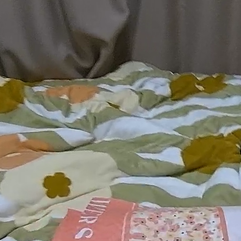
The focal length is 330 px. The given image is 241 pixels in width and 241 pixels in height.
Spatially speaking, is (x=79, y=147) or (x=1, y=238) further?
(x=79, y=147)

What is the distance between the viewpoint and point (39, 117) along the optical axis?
967 millimetres

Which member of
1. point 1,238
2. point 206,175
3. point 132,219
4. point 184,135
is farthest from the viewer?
point 184,135

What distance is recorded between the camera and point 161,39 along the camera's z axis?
1.396 m

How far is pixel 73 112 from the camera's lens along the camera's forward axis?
101.5 centimetres

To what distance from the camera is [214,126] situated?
0.900 meters

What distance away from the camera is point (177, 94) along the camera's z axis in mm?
1137

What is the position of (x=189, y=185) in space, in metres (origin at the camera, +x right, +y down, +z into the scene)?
(0.151, 0.142, 0.696)

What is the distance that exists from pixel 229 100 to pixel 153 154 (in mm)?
419

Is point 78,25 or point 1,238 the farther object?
point 78,25

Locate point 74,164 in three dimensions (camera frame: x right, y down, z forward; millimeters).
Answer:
(-108, 98, 762)

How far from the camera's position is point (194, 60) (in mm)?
1454

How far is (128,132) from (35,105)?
1.035ft

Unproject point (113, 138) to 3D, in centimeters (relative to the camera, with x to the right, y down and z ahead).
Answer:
(-1.9, 5.0, 91.5)

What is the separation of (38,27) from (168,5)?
539mm

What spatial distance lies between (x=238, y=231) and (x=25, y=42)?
1229 mm

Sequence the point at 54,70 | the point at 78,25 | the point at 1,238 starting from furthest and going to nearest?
the point at 54,70 > the point at 78,25 > the point at 1,238

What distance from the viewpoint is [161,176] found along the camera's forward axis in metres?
0.739

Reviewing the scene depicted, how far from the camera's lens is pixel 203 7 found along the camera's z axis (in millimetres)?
1323

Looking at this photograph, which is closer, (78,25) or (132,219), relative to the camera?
(132,219)

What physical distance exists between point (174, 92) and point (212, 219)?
0.824m

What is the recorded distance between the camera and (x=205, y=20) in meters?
1.353

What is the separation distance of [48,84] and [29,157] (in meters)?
0.516
